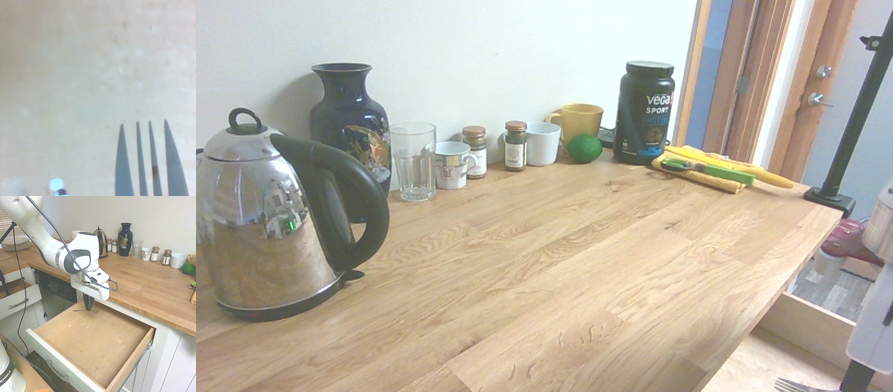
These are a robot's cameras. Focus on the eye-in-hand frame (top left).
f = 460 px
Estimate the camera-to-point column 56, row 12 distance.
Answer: ~30.5 cm
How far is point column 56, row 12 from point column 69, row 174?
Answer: ~10.7 cm
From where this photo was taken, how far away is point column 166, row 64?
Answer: ~30.7 cm
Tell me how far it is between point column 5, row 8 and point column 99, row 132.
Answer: ~10.2 cm
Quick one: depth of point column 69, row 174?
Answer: ~30.0 cm
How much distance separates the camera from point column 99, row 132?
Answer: ~30.2 cm
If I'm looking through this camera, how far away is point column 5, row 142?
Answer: ~29.9 cm
